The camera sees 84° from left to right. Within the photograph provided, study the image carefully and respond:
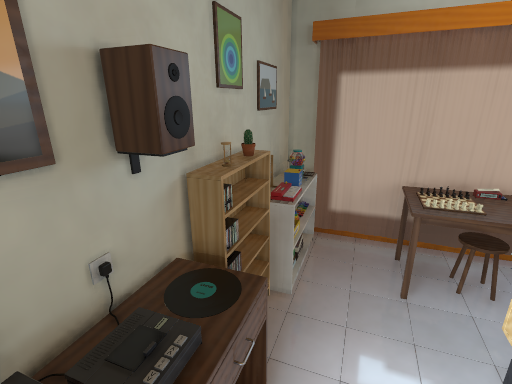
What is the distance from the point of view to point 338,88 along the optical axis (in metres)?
2.741

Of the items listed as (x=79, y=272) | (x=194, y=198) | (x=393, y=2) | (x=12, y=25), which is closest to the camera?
(x=12, y=25)

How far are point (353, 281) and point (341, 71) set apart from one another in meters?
1.937

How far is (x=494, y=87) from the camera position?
2312 mm

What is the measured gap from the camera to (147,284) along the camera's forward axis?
3.788 ft

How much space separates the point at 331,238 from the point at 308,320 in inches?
52.61

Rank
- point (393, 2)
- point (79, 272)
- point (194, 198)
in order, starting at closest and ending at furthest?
point (79, 272), point (194, 198), point (393, 2)

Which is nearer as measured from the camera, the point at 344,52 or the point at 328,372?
the point at 328,372

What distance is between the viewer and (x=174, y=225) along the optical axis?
4.458 feet

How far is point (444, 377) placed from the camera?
5.267 feet

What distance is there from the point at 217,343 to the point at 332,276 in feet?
6.112

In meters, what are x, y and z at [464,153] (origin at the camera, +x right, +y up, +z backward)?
(1.871, 0.345, -2.530)

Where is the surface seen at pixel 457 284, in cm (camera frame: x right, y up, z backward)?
(171.6, -78.8, -240.1)

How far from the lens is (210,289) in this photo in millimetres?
1116

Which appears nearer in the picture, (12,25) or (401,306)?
(12,25)

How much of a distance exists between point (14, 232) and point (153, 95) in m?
0.518

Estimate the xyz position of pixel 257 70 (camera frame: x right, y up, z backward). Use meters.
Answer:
(0.011, 0.909, -2.109)

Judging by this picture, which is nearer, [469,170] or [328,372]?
[328,372]

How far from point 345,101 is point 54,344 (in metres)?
2.749

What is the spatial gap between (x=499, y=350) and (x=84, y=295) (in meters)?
2.352

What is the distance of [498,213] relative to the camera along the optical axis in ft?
6.461

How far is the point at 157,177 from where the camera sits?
121.0 cm

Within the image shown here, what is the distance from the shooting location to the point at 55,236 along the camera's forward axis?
0.825 m
